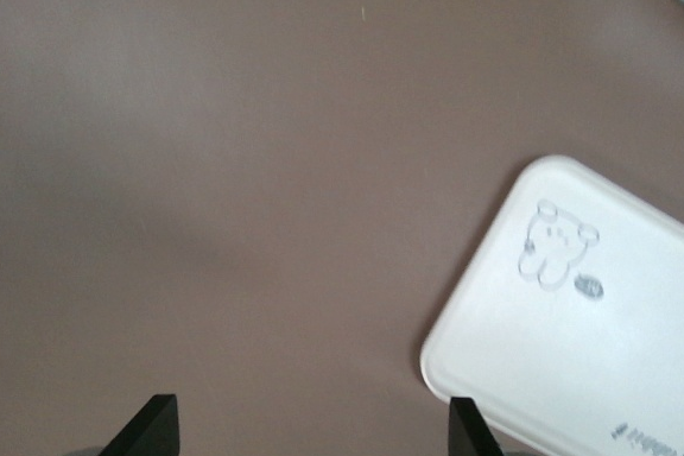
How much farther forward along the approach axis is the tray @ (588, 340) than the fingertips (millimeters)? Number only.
207

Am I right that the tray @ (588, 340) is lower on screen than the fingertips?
no

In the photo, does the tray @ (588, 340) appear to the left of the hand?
no

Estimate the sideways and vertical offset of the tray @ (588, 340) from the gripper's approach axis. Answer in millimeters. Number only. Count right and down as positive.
[211, 30]

